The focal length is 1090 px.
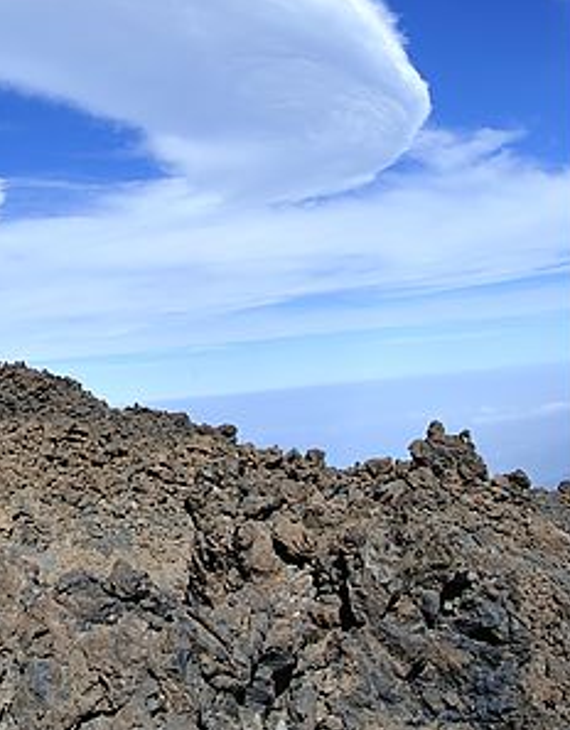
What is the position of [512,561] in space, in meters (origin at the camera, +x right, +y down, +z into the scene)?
(2.86, 2.46, 14.72)

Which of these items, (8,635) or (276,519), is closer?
(8,635)

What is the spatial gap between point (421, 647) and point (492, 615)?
3.13ft

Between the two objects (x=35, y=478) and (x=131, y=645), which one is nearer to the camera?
(x=131, y=645)

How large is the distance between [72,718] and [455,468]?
694cm

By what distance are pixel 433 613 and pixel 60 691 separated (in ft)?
15.6

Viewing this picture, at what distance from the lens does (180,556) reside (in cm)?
1545

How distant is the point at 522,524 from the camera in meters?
15.7

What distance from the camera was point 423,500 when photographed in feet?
51.4

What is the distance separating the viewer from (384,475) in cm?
1672

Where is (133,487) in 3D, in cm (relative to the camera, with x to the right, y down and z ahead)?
(-228, 183, 1656)

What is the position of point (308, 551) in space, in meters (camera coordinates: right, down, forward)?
(0.28, 2.42, 14.88)

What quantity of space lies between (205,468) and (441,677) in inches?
181

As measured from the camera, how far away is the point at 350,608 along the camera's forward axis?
14424 mm

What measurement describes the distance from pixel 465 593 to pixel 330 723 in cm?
226

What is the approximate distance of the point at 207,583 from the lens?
47.3 ft

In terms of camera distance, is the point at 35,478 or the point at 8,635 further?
the point at 35,478

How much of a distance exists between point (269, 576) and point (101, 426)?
4.83 metres

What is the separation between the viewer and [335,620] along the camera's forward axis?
14442 mm

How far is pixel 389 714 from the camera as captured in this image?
13860mm

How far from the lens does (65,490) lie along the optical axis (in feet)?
52.2
